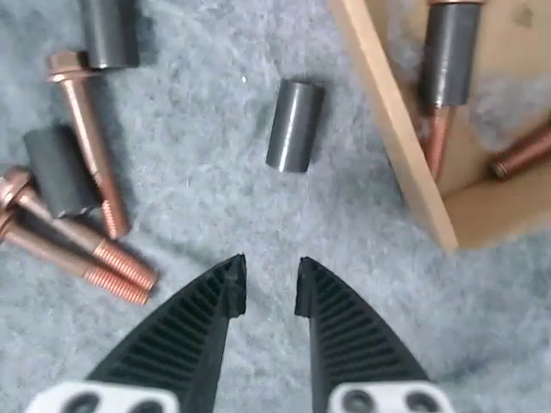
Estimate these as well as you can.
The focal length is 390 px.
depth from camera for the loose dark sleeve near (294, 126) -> Depth: 154 millimetres.
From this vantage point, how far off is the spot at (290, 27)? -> Estimated at 156 millimetres.
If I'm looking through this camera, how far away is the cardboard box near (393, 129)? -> It's roughly 130 millimetres from the lens.
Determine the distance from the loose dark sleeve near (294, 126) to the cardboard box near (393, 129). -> 40 millimetres
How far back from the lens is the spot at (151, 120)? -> The spot at (151, 120) sits about 166 millimetres away.
